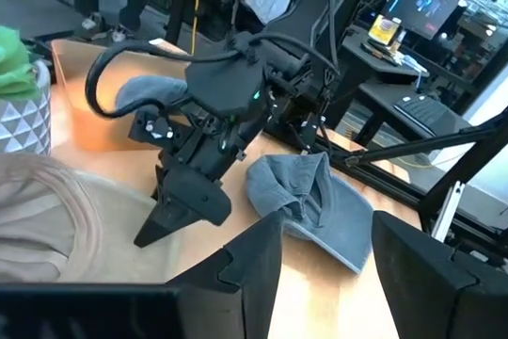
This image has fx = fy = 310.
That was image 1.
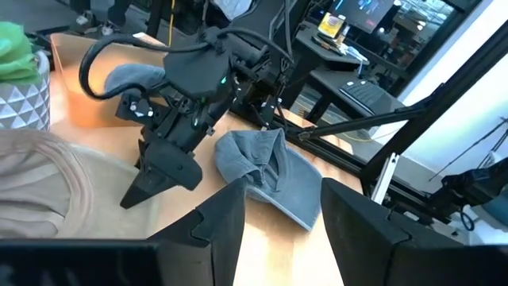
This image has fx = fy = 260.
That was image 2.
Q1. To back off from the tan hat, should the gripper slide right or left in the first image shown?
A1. right

